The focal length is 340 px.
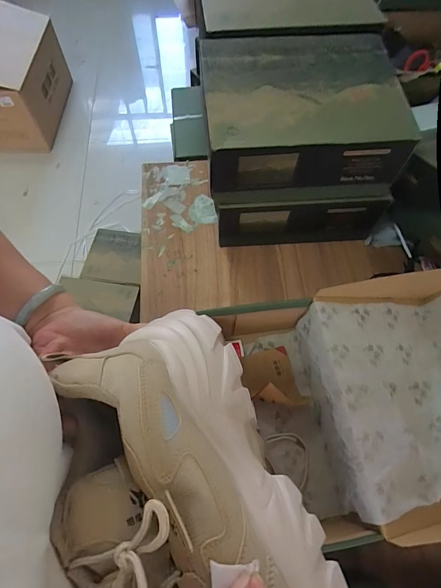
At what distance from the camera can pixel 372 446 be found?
0.447 metres

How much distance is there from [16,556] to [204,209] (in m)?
0.700

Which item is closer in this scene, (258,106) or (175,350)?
(175,350)

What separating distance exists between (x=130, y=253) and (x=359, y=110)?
3.566 ft

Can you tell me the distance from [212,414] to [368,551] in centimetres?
43.1

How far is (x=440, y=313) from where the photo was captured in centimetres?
58.8

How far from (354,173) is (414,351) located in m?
0.314

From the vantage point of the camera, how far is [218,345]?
28.3cm

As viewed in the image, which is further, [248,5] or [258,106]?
[248,5]

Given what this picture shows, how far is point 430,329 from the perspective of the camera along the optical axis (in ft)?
1.924

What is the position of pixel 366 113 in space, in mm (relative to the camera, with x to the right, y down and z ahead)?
(244, -303, 572)

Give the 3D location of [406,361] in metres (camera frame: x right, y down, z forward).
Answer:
(0.300, 0.108, 0.549)

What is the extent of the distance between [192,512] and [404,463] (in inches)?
14.58

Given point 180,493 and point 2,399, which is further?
point 180,493

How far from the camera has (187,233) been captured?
2.473 feet

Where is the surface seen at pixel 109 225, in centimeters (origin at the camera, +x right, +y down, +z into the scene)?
(-56.5, -34.8, 173.7)

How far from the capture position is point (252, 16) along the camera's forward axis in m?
0.659

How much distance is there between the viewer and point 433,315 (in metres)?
0.592

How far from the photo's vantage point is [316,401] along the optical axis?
22.12 inches

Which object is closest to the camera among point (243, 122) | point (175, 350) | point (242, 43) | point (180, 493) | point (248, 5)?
point (180, 493)

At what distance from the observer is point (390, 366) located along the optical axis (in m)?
0.528

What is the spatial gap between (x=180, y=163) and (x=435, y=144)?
53.9 centimetres

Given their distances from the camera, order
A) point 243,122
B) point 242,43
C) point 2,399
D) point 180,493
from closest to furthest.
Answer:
point 2,399 < point 180,493 < point 243,122 < point 242,43
